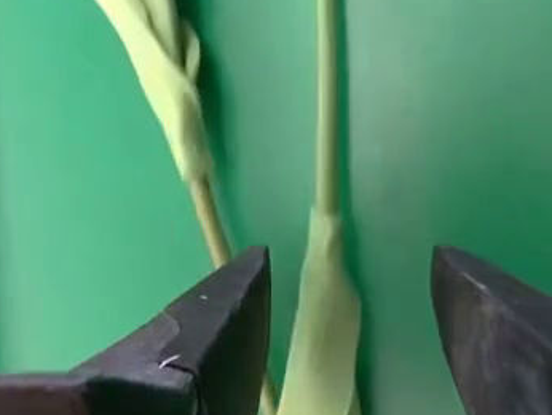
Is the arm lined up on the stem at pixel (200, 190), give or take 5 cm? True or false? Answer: true
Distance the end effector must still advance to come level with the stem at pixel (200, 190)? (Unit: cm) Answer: 1.9
